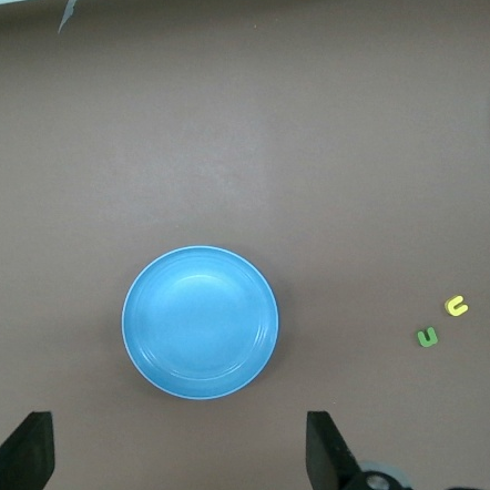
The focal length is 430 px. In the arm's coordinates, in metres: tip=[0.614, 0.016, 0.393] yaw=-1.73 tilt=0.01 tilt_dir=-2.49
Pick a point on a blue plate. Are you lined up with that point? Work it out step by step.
Blue plate: at (198, 317)
Spot straight below the gripper: (198, 277)
Gap right in the picture ≈ 0.001 m
Gap up in the picture ≈ -0.054 m
Picture right, in the arm's axes = (cos(yaw), sin(yaw)) = (cos(-1.73), sin(-1.73)) = (-0.159, -0.987)
Picture up, in the arm's axes = (-sin(yaw), cos(yaw)) = (0.987, -0.159)
Move = gap right · picture right + gap up · picture up = 0.001 · (-0.159, -0.987) + (-0.054) · (0.987, -0.159) = (-0.053, 0.008) m
New position = tip + move = (0.614, 0.016) + (-0.053, 0.008) = (0.561, 0.024) m
Distance to move = √((-0.053)² + 0.008²) = 0.054 m
Lined up (within 0.02 m)? 0.054 ≥ 0.02, so no
